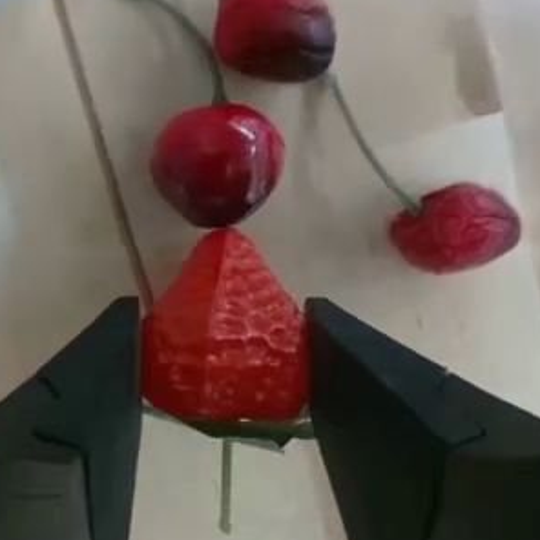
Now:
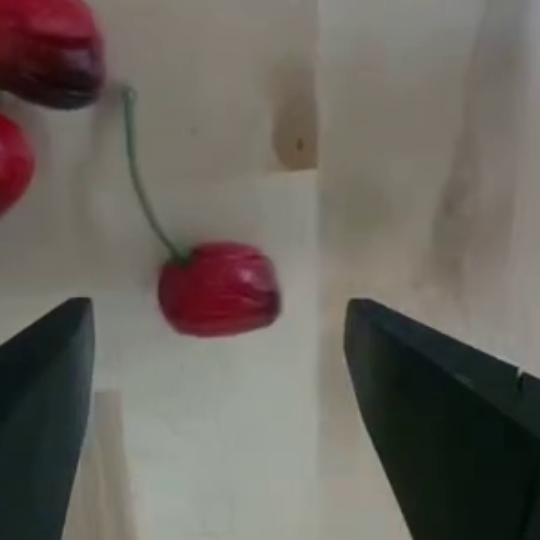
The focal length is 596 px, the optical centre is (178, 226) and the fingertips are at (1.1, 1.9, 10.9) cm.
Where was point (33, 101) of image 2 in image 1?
[277, 80]
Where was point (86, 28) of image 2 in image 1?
[319, 0]
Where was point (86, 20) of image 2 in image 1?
out of view
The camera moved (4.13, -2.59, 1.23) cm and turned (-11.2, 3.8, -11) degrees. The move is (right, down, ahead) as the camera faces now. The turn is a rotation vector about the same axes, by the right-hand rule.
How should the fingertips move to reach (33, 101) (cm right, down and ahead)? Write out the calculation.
In image 1: (277, 80)
Lens distortion: small
Corrected for the turn = (277, 80) rotated by (11.2, -3.8, 11) degrees = (281, -29)
Shift in x = 281 - 33 = 248 px
Pixels from centre = 281 - 178 = 103 px
Depth = (focal length · move right - pixels from centre · move ahead) / shift = (596 · 4.13 - 103 · 1.23) / 248 = (2461.48 - 126.69) / 248 = 2334.79 / 248 = 9.4 cm
Right of the camera = (x - centre x) · depth / focal length = (33 - 178) · 9.4 / 596 = -2.3 cm
Down from the camera = (y - centre y) · depth / focal length = (101 - 226) · 9.4 / 596 = -2.0 cm
Offset = (right, down, depth) - fingertips = (-2.3, -2.0, 9.4) - (1.1, 1.9, 10.9) = (-3.4, -3.9, -1.5) cm
Would closing now pinch that exact spot? no
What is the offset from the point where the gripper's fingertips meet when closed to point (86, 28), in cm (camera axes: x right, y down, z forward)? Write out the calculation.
In image 1: (319, 0)
Lens distortion: small
Corrected for the turn = (319, 0) rotated by (11.2, -3.8, 11) degrees = (344, -109)
Shift in x = 344 - 86 = 258 px
Pixels from centre = 344 - 178 = 166 px
Depth = (focal length · move right - pixels from centre · move ahead) / shift = (596 · 4.13 - 166 · 1.23) / 258 = (2461.48 - 204.18) / 258 = 2257.3 / 258 = 8.7 cm
Right of the camera = (x - centre x) · depth / focal length = (86 - 178) · 8.7 / 596 = -1.3 cm
Down from the camera = (y - centre y) · depth / focal length = (28 - 226) · 8.7 / 596 = -2.9 cm
Offset = (right, down, depth) - fingertips = (-1.3, -2.9, 8.7) - (1.1, 1.9, 10.9) = (-2.4, -4.8, -2.2) cm
Would closing now pinch that exact spot? no
